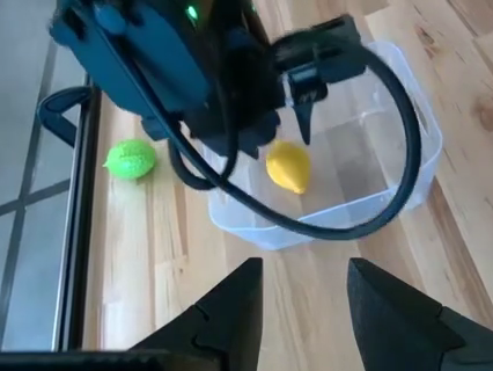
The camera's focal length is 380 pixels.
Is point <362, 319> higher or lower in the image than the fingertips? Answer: lower
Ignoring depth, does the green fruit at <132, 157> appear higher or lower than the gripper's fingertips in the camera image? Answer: higher
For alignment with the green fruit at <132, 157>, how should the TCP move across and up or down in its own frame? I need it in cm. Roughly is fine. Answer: left: 19cm, then down: 4cm
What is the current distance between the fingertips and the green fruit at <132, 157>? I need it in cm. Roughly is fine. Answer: 40cm
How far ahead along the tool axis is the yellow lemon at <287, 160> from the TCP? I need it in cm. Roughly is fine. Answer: 28cm
